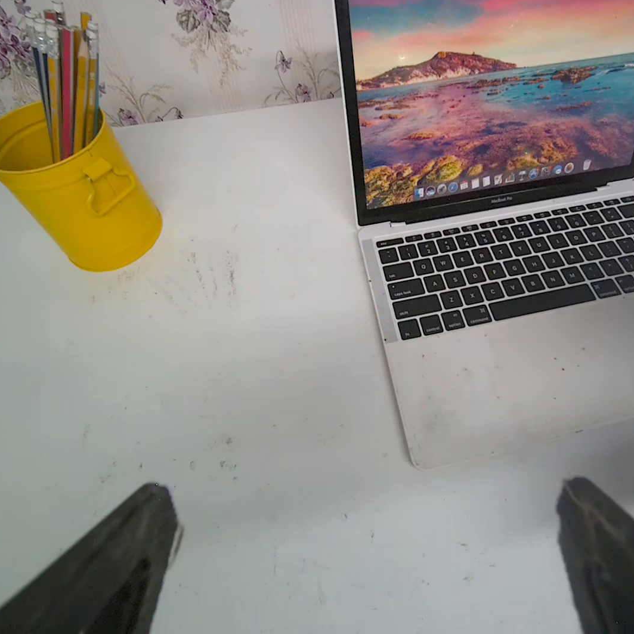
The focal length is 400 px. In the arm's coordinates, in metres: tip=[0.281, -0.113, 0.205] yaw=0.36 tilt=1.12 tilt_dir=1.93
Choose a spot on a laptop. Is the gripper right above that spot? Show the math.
Laptop: at (507, 41)
Spot straight below the gripper: (371, 561)
Error right in the image ≈ 0.115 m
Error up in the image ≈ 0.324 m
Image right, in the arm's axes = (cos(yaw), sin(yaw)) = (cos(0.36), sin(0.36)) = (0.936, 0.352)
Image up, in the arm's axes = (-sin(yaw), cos(yaw)) = (-0.352, 0.936)
Move = error right × image right + error up × image up = 0.115 × (0.936, 0.352) + 0.324 × (-0.352, 0.936) = (-0.006, 0.344) m
Target = tip + move = (0.281, -0.113) + (-0.006, 0.344) = (0.275, 0.231) m
Length of the move = √((-0.006)² + 0.344²) = 0.344 m
Lined up (within 0.02 m)? 0.344 ≥ 0.02, so no
